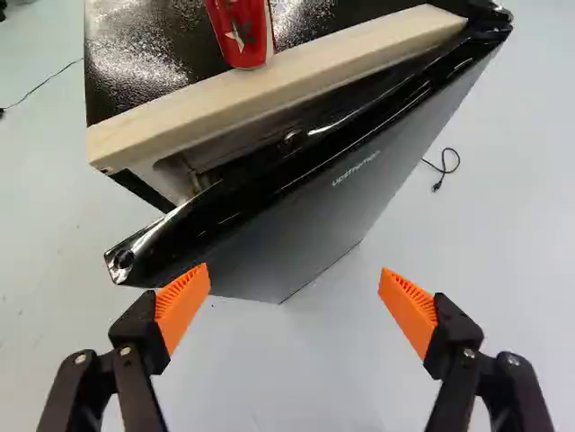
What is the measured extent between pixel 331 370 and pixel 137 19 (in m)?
1.027

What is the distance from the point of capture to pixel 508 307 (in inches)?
33.95

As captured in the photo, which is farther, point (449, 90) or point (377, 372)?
point (377, 372)

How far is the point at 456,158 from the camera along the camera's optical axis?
44.11 inches

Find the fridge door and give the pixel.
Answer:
(305, 217)

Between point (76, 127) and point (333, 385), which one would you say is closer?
point (333, 385)

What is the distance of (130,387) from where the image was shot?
87mm

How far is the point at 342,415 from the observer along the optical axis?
0.737m

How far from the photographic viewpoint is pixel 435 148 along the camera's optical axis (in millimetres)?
1151

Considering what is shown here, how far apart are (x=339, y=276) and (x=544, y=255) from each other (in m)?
0.926

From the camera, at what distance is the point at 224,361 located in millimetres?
787

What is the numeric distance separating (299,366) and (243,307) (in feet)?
0.986

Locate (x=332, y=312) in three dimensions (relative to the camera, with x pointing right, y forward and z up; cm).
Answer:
(14.4, 85.1, -34.2)

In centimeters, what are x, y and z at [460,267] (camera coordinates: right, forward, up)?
(71.2, 93.0, -18.1)

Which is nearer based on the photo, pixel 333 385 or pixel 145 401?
pixel 145 401

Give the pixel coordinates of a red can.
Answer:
(241, 32)

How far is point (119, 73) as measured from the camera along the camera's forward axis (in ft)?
0.855

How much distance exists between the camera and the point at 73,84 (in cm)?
149.3

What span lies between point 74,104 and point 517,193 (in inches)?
106.34

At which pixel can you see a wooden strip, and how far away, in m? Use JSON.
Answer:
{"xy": [278, 81], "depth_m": 0.217}
